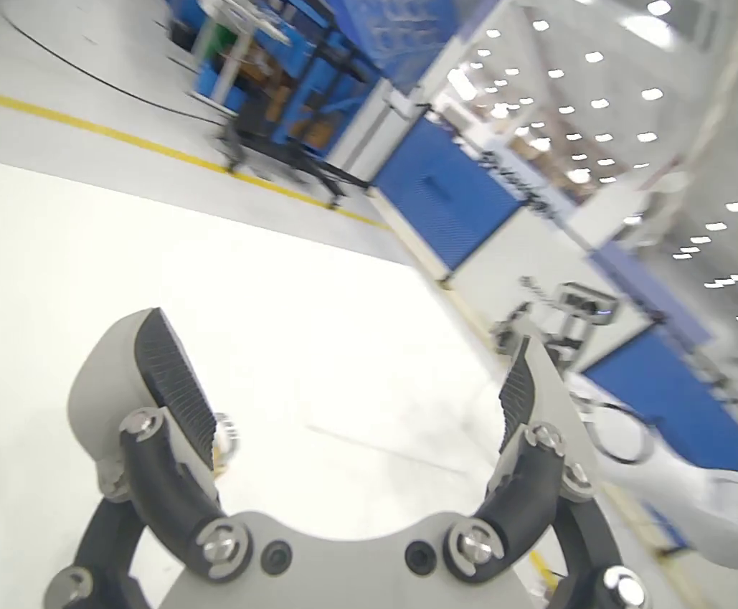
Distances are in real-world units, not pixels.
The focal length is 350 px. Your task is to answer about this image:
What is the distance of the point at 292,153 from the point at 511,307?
2.269 metres

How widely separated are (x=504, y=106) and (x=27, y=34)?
6.419 meters

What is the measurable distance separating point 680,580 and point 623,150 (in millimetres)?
5913

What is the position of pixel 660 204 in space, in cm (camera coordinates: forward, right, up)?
(561.3, 478.6, 165.0)

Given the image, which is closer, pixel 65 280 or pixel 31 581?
pixel 31 581

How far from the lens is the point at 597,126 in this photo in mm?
5749

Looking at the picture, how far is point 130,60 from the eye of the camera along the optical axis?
2195 millimetres

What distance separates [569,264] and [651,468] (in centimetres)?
283.9

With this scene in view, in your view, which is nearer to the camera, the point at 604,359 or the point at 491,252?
the point at 604,359

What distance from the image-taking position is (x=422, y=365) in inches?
24.83

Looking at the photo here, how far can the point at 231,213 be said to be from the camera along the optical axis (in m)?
1.811

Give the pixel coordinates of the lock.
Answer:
(224, 437)

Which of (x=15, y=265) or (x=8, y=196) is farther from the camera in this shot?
(x=8, y=196)

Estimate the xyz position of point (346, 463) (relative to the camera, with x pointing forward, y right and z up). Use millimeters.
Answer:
(369, -24, -175)

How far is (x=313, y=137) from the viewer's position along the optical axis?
302.4 centimetres

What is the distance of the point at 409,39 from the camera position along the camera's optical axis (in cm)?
230.1

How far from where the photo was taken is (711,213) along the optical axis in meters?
5.285

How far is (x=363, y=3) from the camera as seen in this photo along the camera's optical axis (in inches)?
77.17
